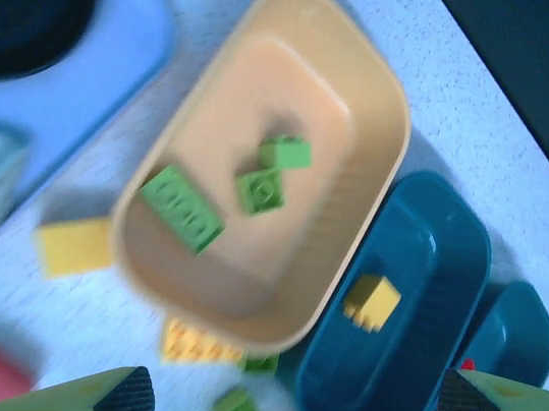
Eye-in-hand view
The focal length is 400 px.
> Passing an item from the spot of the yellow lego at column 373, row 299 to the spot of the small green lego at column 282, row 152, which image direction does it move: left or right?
left
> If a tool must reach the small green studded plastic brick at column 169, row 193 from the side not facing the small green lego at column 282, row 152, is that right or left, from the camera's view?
left
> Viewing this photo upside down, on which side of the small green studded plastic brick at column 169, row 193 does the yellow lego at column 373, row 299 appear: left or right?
left
